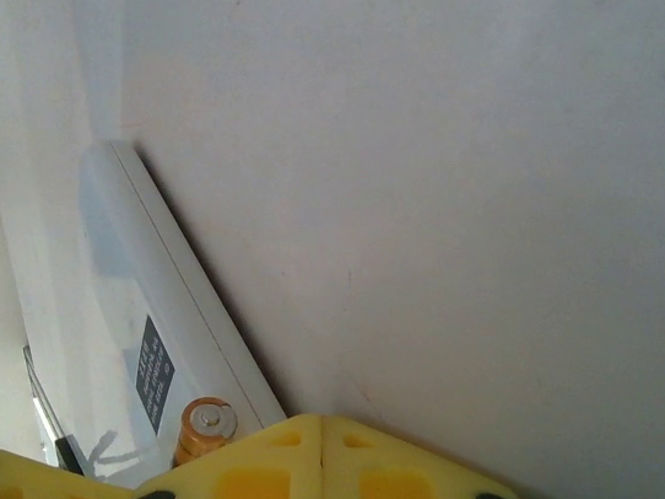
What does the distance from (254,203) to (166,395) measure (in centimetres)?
5.4

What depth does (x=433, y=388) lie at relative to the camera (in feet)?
0.244

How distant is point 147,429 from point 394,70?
0.404 feet

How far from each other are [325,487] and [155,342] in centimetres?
7.1

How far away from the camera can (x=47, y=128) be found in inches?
10.08

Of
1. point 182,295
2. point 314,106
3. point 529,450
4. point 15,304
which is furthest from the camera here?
point 15,304

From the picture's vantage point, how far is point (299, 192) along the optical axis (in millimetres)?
92

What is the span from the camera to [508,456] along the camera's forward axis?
6.6 cm

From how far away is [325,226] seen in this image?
0.288ft

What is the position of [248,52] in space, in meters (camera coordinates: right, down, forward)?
(-0.017, -0.039, 0.096)

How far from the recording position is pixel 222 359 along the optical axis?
0.107 m

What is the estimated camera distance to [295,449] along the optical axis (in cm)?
7.4

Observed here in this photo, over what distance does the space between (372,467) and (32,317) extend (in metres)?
0.541

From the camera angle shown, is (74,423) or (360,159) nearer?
(360,159)

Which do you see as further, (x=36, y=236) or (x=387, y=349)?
(x=36, y=236)

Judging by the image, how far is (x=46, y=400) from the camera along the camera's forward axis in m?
0.545

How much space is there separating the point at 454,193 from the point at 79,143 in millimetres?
196

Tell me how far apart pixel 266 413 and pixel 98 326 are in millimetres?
185

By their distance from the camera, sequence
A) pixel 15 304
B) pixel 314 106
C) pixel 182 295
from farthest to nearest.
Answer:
pixel 15 304
pixel 182 295
pixel 314 106

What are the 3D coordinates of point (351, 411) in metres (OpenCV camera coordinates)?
(0.004, 0.031, 0.092)

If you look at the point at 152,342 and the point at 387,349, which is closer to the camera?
the point at 387,349

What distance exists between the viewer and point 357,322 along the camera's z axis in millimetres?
86

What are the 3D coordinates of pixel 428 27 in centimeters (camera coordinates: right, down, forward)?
(1.3, -2.9, 6.4)
